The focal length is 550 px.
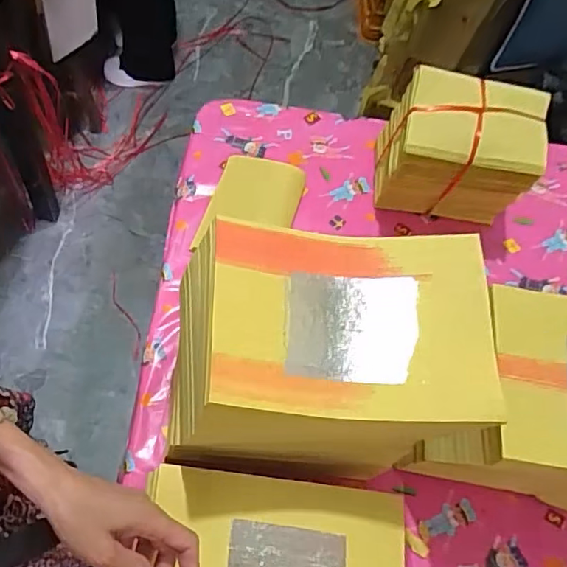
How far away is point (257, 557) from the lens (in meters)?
0.477

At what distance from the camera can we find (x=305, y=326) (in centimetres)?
46.0

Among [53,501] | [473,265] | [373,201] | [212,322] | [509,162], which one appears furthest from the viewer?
[373,201]

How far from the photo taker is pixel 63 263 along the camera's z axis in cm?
148.0

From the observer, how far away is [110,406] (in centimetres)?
132.0

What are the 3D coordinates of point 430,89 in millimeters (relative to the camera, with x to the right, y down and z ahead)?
(163, -226, 736)

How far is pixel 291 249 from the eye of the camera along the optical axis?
48.1 centimetres

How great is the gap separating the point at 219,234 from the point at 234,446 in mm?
206

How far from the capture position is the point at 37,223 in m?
1.508

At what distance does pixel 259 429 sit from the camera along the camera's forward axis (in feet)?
1.562

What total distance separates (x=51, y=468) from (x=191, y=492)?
0.523 ft

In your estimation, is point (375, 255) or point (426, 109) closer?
point (375, 255)

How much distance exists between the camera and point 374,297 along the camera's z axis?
19.10 inches

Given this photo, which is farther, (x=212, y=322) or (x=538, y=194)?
(x=538, y=194)

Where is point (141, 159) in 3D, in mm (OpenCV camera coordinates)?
(-447, -369, 1678)

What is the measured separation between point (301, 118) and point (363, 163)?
11.1 cm

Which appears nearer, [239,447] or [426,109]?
[239,447]

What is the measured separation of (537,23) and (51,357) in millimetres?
1374

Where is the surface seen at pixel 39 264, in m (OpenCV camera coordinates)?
(-0.691, -0.050, 1.463)

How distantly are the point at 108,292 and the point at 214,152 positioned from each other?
0.784m

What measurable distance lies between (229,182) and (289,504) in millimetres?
447

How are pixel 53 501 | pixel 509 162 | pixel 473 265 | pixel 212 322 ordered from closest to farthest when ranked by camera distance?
pixel 53 501 < pixel 212 322 < pixel 473 265 < pixel 509 162

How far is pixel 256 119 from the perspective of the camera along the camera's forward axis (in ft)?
2.769
